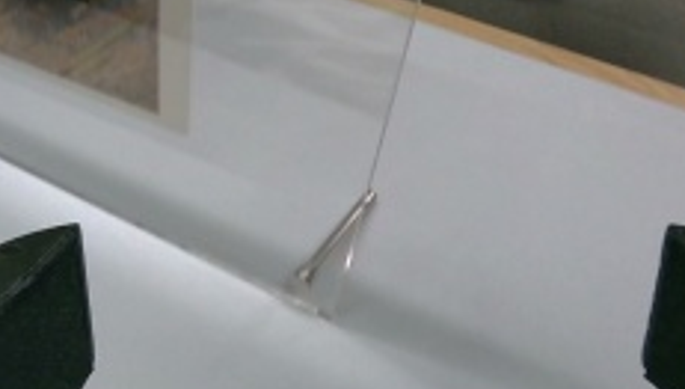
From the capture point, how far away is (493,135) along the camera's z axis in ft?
1.10

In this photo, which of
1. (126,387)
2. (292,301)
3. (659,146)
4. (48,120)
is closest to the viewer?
(126,387)

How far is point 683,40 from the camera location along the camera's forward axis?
1.64m

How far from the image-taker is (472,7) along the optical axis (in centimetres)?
165.0

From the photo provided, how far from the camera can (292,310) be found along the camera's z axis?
24.5 centimetres

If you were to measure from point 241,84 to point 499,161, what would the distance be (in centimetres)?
14.2

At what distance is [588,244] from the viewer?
28.7 centimetres

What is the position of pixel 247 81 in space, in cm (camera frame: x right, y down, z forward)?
(-3.5, -4.2, 23.9)

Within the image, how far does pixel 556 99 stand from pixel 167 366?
0.25m

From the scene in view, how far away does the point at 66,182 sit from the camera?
0.28 metres

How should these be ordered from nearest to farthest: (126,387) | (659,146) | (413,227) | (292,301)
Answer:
(126,387) → (292,301) → (413,227) → (659,146)

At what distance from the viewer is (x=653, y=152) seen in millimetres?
338

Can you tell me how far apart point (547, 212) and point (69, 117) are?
0.23 m

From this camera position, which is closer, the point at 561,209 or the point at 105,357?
the point at 105,357

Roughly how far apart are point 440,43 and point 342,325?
0.21 metres

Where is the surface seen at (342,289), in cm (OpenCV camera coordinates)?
(0.0, 3.8, 25.5)

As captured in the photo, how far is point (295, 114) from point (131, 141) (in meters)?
0.10

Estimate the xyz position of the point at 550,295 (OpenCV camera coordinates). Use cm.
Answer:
(8.4, 4.1, 26.5)

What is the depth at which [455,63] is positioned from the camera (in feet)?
1.24

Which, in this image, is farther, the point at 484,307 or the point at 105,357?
the point at 484,307

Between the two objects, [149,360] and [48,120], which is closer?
[149,360]

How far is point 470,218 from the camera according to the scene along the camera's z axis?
0.29 m

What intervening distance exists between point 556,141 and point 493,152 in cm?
3.7
